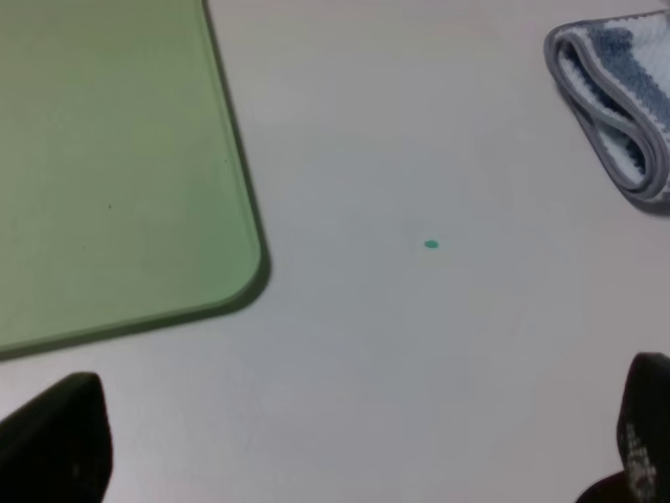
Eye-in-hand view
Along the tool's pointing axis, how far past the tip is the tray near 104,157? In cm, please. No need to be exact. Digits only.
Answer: 30
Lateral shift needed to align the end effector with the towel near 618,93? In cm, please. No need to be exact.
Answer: 18 right
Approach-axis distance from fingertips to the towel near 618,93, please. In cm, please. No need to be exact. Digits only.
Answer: 33
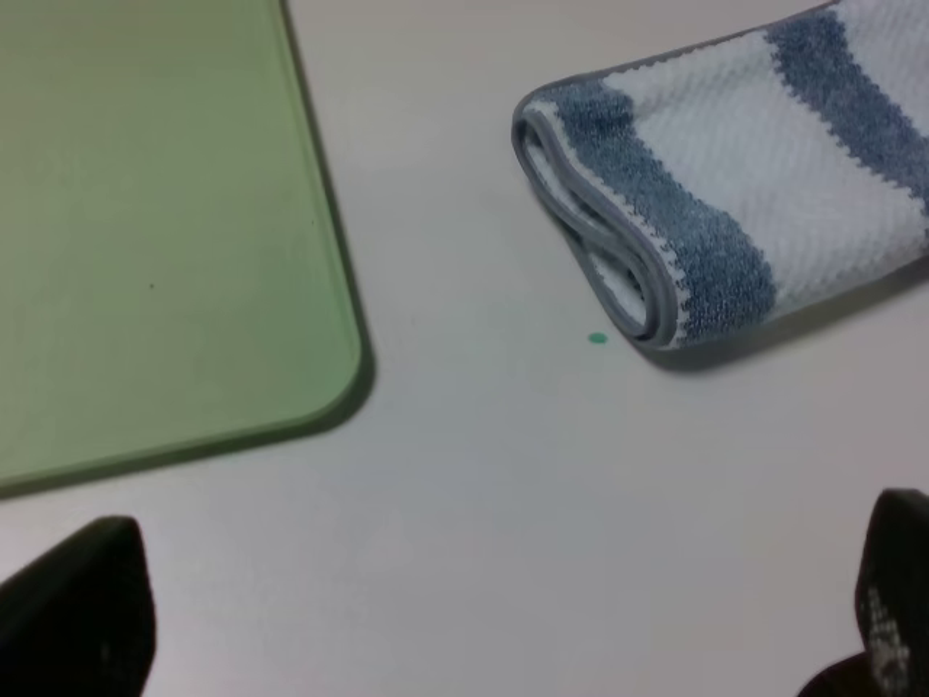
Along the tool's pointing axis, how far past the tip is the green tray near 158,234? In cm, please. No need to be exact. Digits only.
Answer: 30
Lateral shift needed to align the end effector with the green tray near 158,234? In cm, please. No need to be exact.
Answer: 15 left
